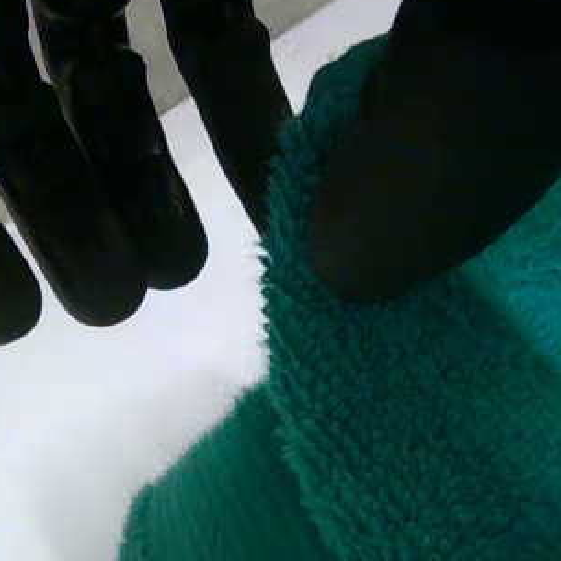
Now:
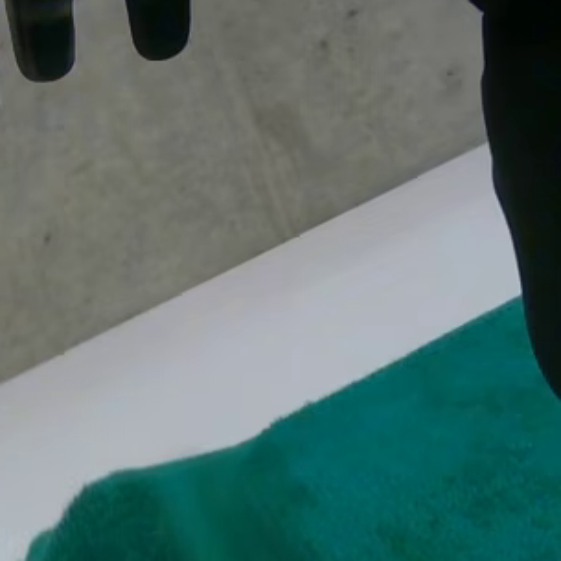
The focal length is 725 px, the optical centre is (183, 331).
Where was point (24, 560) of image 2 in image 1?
out of view
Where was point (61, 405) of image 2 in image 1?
out of view
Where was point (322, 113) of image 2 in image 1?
[139, 5]
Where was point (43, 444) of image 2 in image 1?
out of view
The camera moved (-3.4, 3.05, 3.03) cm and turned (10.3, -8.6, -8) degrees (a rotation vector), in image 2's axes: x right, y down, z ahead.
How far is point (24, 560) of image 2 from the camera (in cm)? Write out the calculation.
Match in image 1: out of view, so can't triangulate
Depth by eye: about 32.4 cm
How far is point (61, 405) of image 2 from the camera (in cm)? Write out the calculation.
Match in image 1: out of view, so can't triangulate
Depth by eye: about 51.9 cm
